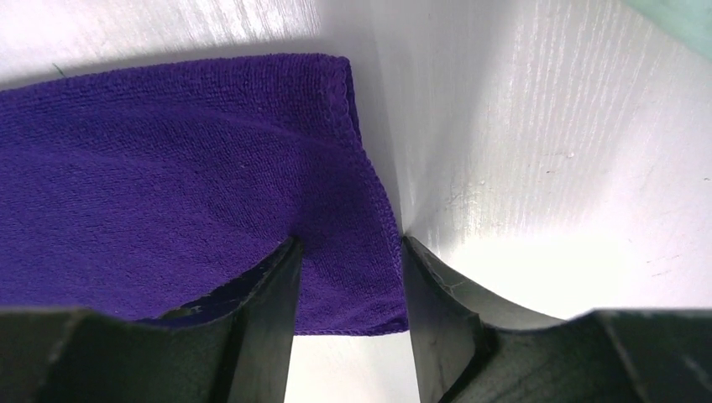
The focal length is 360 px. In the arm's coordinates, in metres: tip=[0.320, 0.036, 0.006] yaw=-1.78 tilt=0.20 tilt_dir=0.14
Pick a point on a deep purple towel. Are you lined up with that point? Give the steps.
Deep purple towel: at (179, 163)
Going straight down, the gripper lands at: (350, 243)
Offset right in the image ~ -0.059 m
Offset up in the image ~ 0.039 m
Image right, in the arm's axes = (cos(yaw), sin(yaw)) = (cos(-1.78), sin(-1.78)) = (-0.208, -0.978)
Image up, in the arm's axes = (-sin(yaw), cos(yaw)) = (0.978, -0.208)
Move = offset right * image right + offset up * image up = -0.059 * (-0.208, -0.978) + 0.039 * (0.978, -0.208) = (0.050, 0.050) m
Target = tip + move = (0.320, 0.036) + (0.050, 0.050) = (0.370, 0.086) m
Distance to move = sqrt(0.050**2 + 0.050**2) = 0.071 m
Lined up (within 0.02 m)? 0.071 >= 0.02, so no
